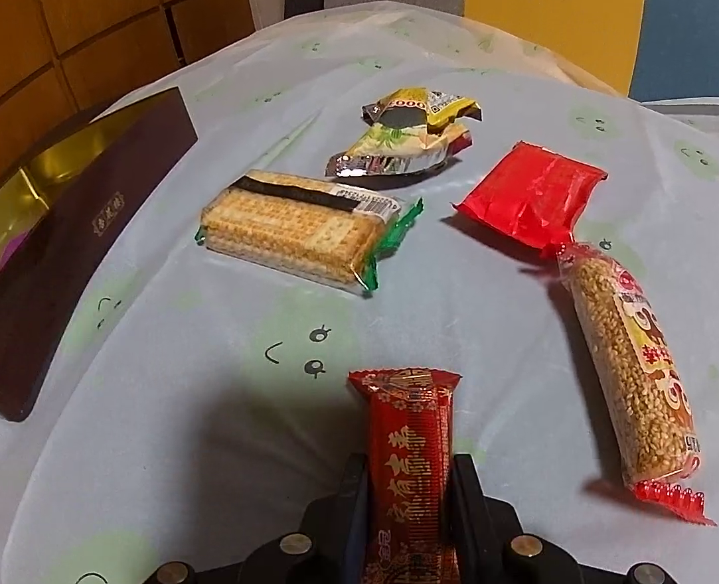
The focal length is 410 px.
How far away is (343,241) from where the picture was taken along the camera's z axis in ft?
0.550

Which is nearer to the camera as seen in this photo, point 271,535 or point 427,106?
point 271,535

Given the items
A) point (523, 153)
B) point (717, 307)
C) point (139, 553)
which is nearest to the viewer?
point (139, 553)

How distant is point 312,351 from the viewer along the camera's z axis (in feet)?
0.496

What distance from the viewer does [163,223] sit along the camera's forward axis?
0.236m

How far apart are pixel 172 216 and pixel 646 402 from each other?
261mm

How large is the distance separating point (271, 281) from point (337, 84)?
10.17 inches

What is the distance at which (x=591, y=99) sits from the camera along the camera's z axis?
0.300m

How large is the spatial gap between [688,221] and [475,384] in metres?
0.181

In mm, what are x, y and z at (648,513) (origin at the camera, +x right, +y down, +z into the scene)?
(92, 68, 92)

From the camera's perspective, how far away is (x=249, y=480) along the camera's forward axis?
0.120 metres

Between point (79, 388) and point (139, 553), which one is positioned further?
point (79, 388)

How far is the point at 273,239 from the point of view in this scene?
0.575ft

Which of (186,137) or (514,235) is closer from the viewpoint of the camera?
(514,235)

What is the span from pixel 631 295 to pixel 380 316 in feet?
0.312

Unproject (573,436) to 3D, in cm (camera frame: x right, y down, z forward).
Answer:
(7.1, 4.6, 11.6)

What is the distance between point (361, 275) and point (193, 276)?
0.281 feet

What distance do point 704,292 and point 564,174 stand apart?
3.85 inches

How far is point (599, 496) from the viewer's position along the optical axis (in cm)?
10.0

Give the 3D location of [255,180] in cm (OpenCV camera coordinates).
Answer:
(-5.4, -5.9, 20.4)

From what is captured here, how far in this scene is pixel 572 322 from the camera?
147 mm

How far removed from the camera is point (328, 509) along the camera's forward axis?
3.30 inches

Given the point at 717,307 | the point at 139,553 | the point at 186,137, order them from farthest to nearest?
the point at 186,137 → the point at 717,307 → the point at 139,553
